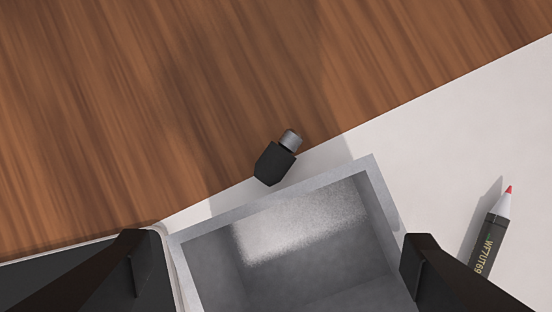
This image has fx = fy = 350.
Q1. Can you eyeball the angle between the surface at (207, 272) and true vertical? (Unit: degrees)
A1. ~0 deg

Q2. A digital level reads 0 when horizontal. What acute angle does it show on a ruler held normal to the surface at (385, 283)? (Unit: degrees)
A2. ~0 deg

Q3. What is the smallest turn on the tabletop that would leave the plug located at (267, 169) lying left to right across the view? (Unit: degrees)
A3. ~54 deg

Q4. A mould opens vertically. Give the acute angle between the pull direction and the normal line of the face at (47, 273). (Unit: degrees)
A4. ~0 deg

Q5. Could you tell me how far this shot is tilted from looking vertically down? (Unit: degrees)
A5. ~8 deg

